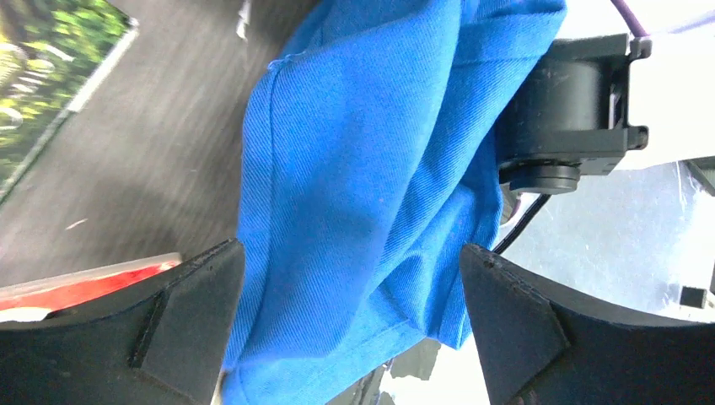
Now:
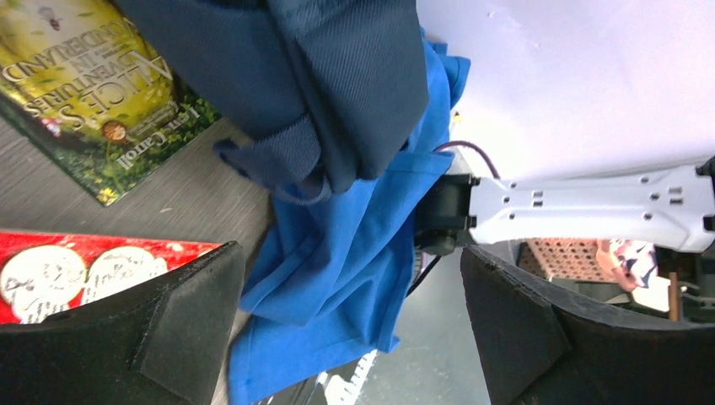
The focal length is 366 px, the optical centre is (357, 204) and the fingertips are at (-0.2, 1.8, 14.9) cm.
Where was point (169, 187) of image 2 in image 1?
[69, 190]
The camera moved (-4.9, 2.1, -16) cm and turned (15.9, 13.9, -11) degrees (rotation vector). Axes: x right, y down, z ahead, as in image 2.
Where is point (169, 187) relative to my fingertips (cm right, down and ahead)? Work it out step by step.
Match in image 1: (69, 190)
Lens distortion: small
With the camera's turn undone = (69, 190) rotated by (-15.9, -13.9, 11) degrees = (-115, 222)
Shift in x = -115 - 169 = -284 px
Pixels from centre = -115 - 357 = -472 px
Depth = (focal length * move right - pixels from centre * move ahead) / shift = (366 * (-4.9) - (-472) * (-16)) / (-284) = (-1793.4 - 7552) / (-284) = -9345.4 / (-284) = 32.9 cm
Right of the camera = (x - centre x) * depth / focal length = (169 - 357) * 32.9 / 366 = -16.9 cm
Down from the camera = (y - centre y) * depth / focal length = (187 - 204) * 32.9 / 366 = -1.5 cm
From the fingertips = (right, down, depth) - fingertips = (-16.9, -1.5, 32.9) - (-0.2, 1.8, 14.9) = (-16.7, -3.3, 18.0) cm
Between the fingers? no
